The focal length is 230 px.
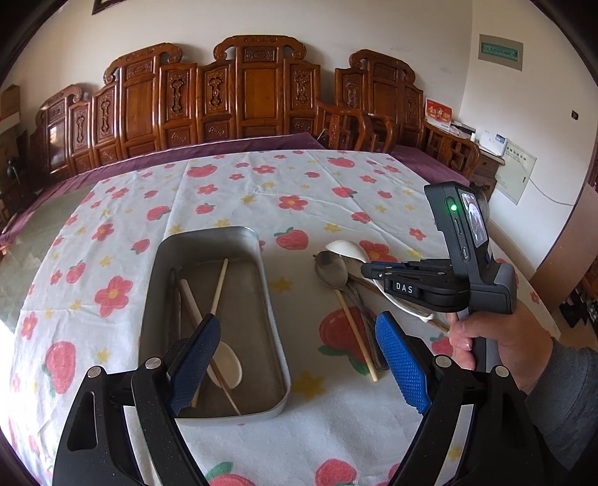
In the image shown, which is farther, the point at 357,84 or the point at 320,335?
the point at 357,84

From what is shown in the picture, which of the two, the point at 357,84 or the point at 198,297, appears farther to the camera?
the point at 357,84

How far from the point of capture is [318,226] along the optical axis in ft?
1.230

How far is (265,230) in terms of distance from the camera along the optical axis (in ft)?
1.171

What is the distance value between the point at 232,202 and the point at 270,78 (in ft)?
3.462

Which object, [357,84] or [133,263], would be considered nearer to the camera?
[133,263]

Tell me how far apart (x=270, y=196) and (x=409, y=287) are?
33.3 cm

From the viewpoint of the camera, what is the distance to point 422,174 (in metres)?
0.906

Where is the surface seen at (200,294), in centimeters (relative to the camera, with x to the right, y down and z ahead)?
(-11.8, 4.8, 25.8)

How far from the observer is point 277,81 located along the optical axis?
1.015 m

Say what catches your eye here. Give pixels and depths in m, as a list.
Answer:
- white ladle-shaped spoon [348,249]: 0.284 m
- cream spoon [226,365]: 0.183 m
- rectangular tray [252,336]: 0.227 m
- steel spoon [331,269]: 0.281 m
- white tablecloth [262,194]: 0.439 m
- loose chopstick [358,336]: 0.233 m

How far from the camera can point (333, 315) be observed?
9.98 inches

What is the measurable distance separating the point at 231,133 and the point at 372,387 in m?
1.298

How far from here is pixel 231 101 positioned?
39.97 inches

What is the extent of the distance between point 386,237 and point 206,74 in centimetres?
127.8

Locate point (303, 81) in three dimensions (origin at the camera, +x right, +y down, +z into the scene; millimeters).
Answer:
(27, -994, 1048)

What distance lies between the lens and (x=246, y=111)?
106.7cm

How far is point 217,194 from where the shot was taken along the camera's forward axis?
1.424ft
